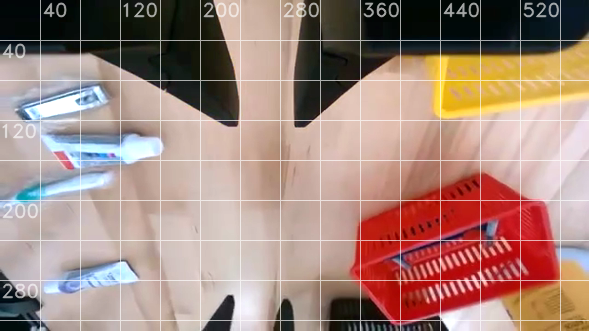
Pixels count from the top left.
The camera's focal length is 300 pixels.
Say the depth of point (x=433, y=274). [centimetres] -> 31.3 centimetres.
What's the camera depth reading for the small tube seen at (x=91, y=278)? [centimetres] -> 34.0 centimetres.
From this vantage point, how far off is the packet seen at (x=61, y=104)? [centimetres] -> 22.0 centimetres.
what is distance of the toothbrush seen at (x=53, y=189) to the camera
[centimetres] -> 26.8 centimetres.
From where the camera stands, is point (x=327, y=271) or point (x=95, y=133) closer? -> Point (x=95, y=133).
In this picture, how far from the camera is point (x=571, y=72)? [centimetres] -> 17.1 centimetres.
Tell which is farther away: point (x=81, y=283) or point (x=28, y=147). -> Point (x=81, y=283).
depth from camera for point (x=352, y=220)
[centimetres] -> 29.8 centimetres.
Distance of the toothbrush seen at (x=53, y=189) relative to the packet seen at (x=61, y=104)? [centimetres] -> 9.5 centimetres.
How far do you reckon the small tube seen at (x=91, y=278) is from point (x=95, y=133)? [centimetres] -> 19.6 centimetres.
